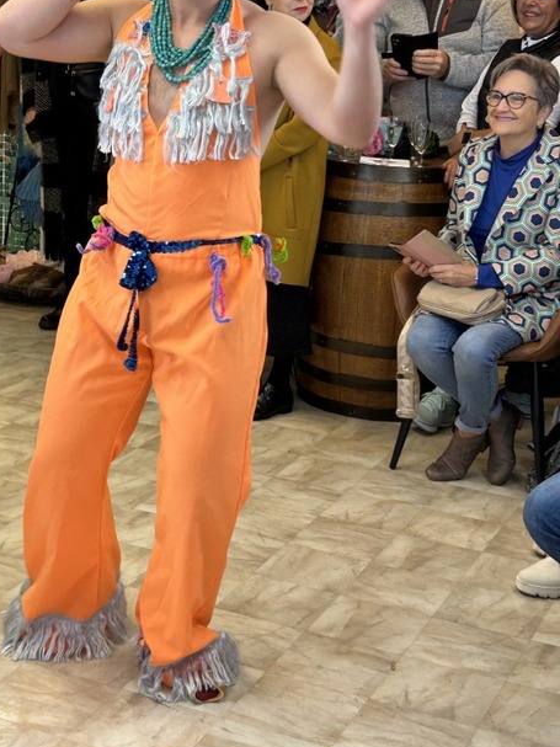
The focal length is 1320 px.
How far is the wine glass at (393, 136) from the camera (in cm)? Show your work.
Edges: (392, 116), (393, 157)
Real size ≈ 13.5 cm
Size in pixels = √((393 − 392)² + (157 − 116)²) = 41 px
Depth = focal length × real size / size in pixels = 1320 × 13.5 / 41 = 434.6 cm
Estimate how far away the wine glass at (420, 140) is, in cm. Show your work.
Edges: (416, 120), (420, 166)
Real size ≈ 14.7 cm
Size in pixels = √((420 − 416)² + (166 − 120)²) = 46 px
Depth = focal length × real size / size in pixels = 1320 × 14.7 / 46 = 421.8 cm
